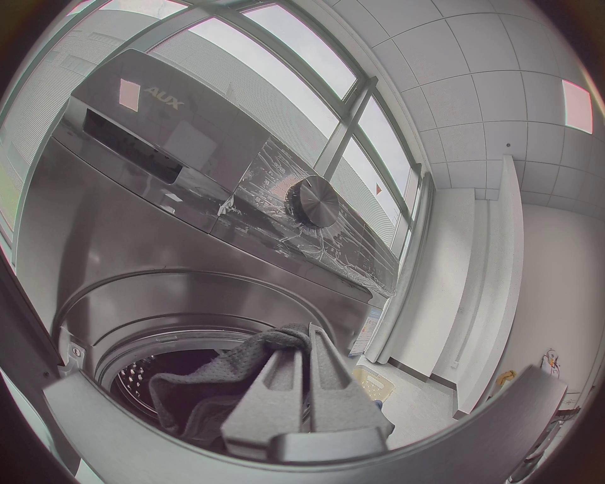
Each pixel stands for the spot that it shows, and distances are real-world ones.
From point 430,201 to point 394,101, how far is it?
157.5 centimetres

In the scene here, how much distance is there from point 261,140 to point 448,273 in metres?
2.571

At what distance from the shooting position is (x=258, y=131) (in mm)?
146

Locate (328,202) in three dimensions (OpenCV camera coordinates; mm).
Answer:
(30, -45, 185)

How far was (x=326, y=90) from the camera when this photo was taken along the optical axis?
1026 millimetres

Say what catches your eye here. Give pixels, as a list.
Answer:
- garment [202,384]

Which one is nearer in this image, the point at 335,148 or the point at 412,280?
the point at 335,148

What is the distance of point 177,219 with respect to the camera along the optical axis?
0.115 metres

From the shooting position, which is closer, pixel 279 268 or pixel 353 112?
pixel 279 268

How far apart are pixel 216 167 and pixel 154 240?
0.264ft

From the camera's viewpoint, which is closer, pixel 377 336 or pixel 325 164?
pixel 325 164

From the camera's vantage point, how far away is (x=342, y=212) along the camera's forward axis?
22.2cm

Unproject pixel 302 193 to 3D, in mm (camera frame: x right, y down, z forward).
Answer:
(0, -48, 163)

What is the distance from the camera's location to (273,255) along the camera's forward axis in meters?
0.167

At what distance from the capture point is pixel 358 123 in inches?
45.79

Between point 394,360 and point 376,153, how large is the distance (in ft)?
8.252

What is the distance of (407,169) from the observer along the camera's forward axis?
2025 mm

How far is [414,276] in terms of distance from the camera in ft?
6.040
